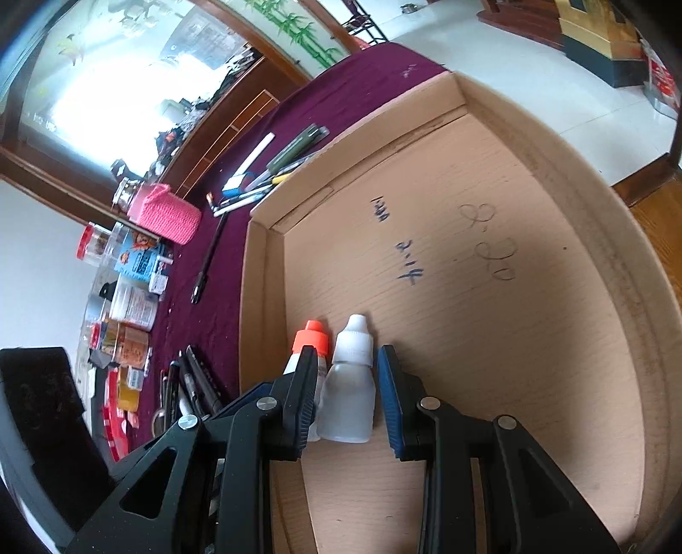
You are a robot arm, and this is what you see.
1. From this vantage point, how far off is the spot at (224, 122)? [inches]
About 33.4 inches from the camera.
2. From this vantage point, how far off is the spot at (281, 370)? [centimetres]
I'd say 17.4 centimetres.
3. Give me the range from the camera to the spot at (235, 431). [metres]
Looks like 0.064 metres.
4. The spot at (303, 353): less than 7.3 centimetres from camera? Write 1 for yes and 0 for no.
0
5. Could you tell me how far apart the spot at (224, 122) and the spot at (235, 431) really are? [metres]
1.165 metres
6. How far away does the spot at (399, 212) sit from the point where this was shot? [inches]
About 6.2 inches.
